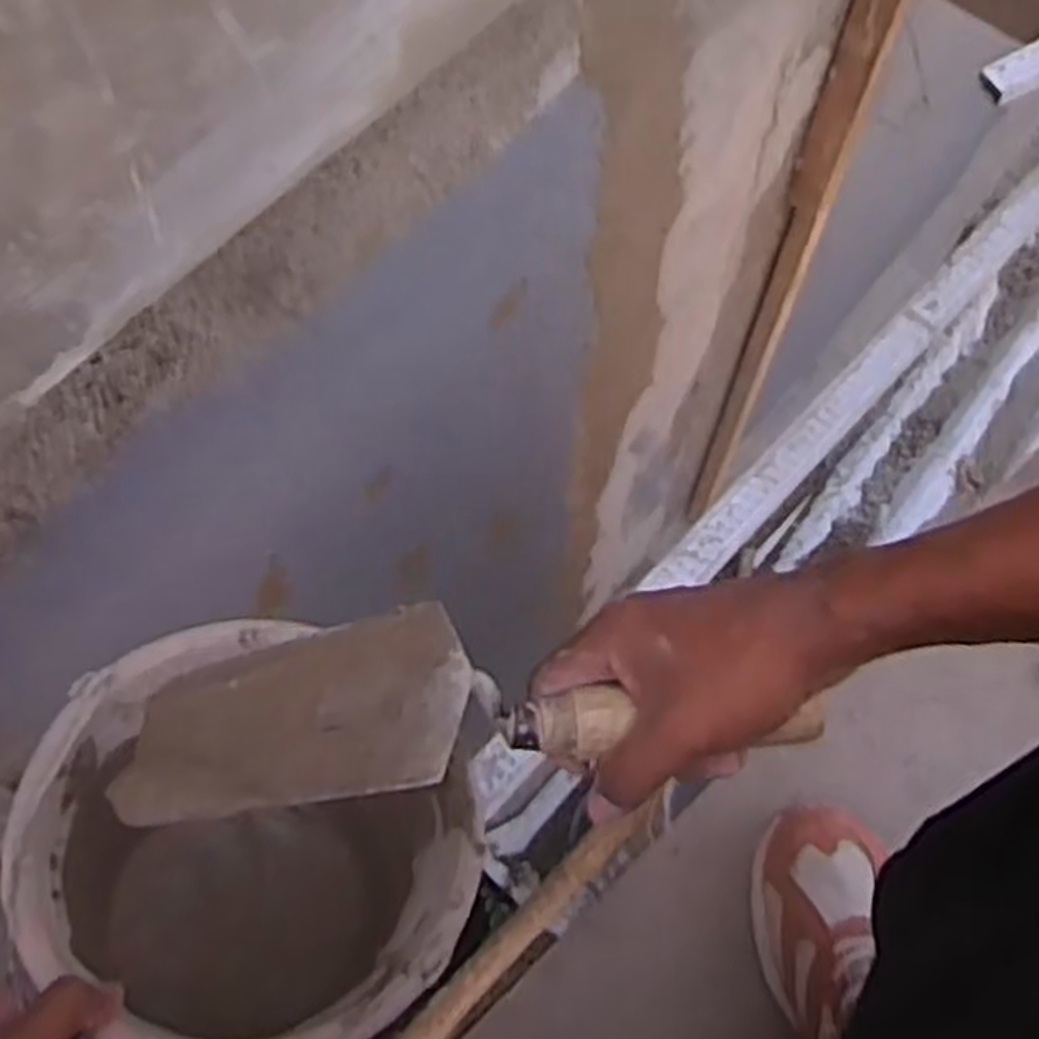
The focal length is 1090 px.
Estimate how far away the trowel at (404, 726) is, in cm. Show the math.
Endpoints: (105, 789), (636, 709)
Real size ≈ 22.8 cm
Size in pixels = sqrt((636 - 105)^2 + (789 - 709)^2) = 537 px
Distance = focal length * real size / size in pixels = 1090 * 22.8 / 537 = 46.3 cm
